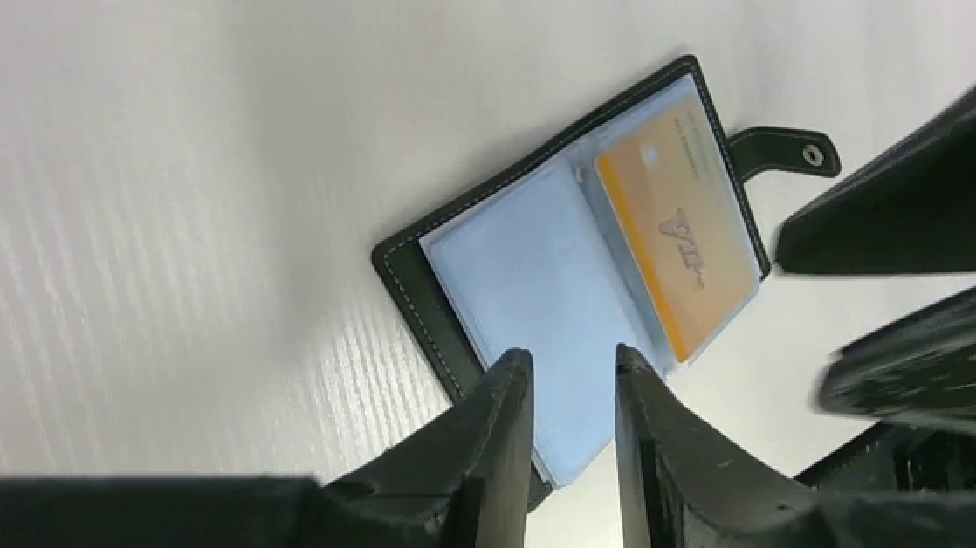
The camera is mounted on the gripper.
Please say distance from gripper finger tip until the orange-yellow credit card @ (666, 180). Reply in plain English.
0.128m in a straight line.
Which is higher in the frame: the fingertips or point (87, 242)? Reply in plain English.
In the frame, point (87, 242) appears higher than the fingertips.
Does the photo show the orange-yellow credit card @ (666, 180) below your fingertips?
No.
